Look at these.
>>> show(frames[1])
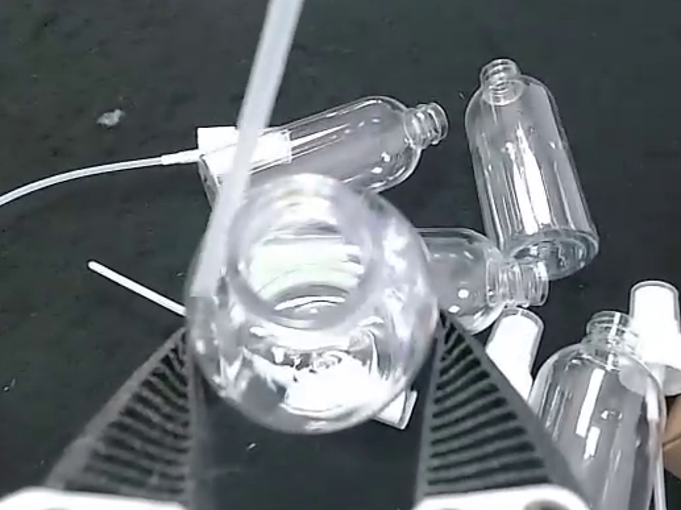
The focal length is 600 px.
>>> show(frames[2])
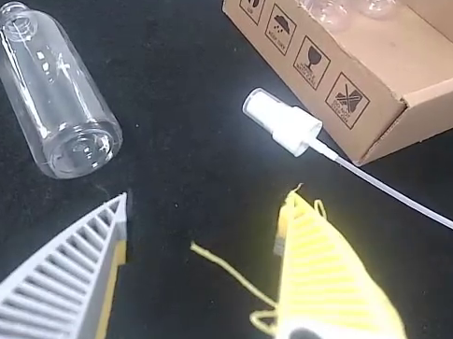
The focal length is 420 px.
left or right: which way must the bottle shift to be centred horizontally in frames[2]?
right

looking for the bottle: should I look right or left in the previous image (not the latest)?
right

